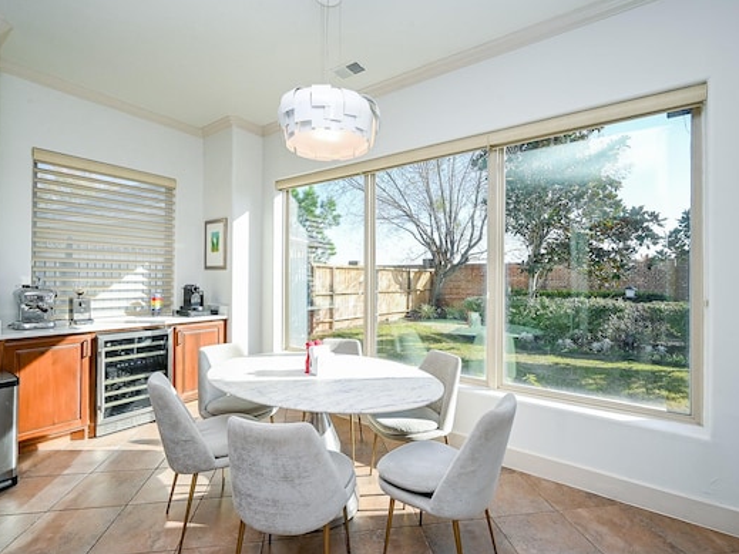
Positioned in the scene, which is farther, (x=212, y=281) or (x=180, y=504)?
(x=212, y=281)

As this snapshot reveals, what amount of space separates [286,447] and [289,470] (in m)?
0.09

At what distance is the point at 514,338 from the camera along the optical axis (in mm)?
2820

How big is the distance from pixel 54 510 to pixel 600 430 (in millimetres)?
3196

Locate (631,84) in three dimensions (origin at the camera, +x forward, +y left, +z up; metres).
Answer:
(2.29, -1.56, 1.14)

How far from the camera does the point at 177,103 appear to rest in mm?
3730

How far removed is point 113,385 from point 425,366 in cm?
263

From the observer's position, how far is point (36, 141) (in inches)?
127

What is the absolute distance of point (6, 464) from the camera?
2.33m

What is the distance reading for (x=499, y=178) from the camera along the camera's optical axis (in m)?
2.86

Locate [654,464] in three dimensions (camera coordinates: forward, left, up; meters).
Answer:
(2.17, -1.62, -1.07)

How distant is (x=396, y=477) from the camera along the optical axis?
1.68 metres

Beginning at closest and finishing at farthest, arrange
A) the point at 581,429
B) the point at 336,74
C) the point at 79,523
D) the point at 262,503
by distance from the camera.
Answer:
the point at 262,503 < the point at 79,523 < the point at 581,429 < the point at 336,74

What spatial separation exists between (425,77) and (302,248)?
2087mm

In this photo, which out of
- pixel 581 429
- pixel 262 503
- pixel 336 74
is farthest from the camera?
pixel 336 74

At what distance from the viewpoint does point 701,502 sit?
2.05 meters

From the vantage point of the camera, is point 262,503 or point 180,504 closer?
point 262,503

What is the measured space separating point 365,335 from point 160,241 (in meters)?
2.47

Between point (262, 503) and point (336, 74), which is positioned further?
point (336, 74)

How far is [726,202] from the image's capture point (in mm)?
2038

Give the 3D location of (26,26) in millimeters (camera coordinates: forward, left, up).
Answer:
(2608, 2326, 1696)

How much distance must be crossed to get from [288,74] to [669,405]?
11.8 ft

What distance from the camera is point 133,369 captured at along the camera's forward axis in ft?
11.1
